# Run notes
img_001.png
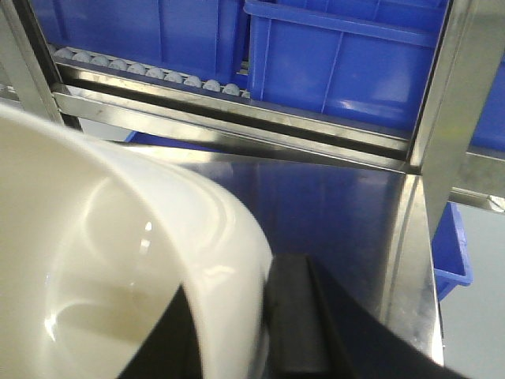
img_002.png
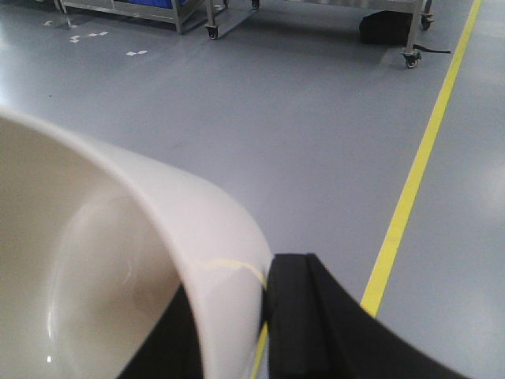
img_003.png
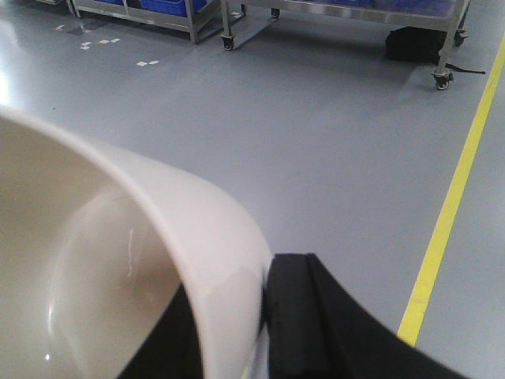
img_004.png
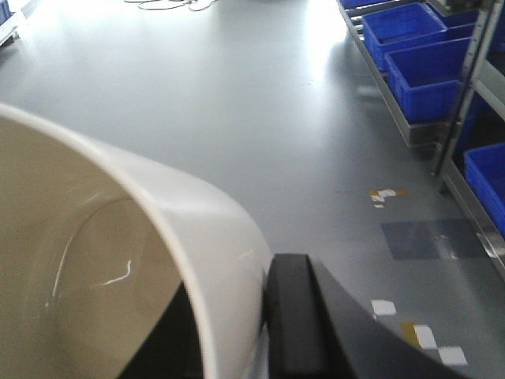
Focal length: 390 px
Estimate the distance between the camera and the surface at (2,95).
234.0 centimeters.
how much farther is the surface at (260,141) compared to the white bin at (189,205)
175.3 centimeters.
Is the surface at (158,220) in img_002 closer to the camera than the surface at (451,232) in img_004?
Yes.
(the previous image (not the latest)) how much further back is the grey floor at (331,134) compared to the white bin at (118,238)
169.6 centimeters.
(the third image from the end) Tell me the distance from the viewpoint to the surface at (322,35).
272.6 centimeters.
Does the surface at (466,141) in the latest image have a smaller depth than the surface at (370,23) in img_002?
Yes.
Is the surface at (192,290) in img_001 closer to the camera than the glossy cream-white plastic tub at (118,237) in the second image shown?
Yes.
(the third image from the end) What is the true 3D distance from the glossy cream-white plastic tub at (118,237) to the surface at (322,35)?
281.0 centimeters.
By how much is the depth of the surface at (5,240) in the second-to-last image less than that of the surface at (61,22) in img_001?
54.4 centimeters.
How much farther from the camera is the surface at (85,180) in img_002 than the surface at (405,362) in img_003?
8.4 centimeters.
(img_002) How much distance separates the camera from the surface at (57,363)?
15.0 centimeters.
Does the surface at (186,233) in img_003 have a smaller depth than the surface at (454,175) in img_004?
Yes.
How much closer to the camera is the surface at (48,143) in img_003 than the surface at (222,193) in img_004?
2.2 centimeters.
